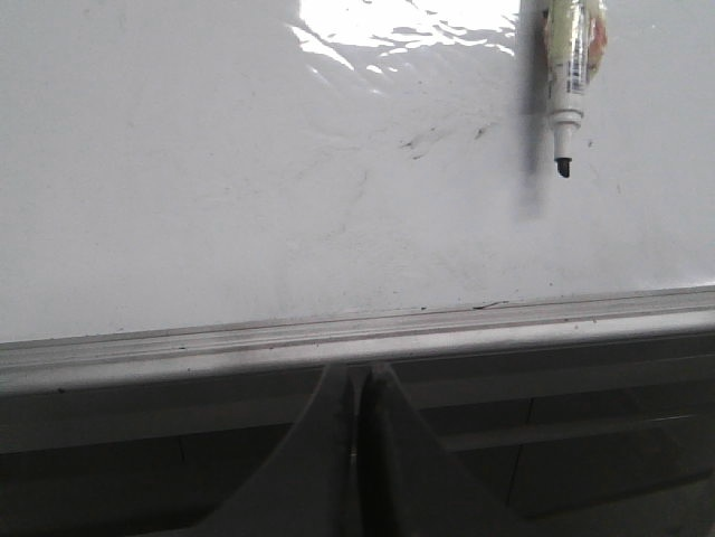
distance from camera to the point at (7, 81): 0.215 meters.
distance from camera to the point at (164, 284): 0.210 meters.
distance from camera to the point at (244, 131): 0.225 meters.
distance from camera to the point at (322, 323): 0.215 meters.
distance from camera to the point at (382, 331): 0.219 meters.
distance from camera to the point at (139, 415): 0.202 meters.
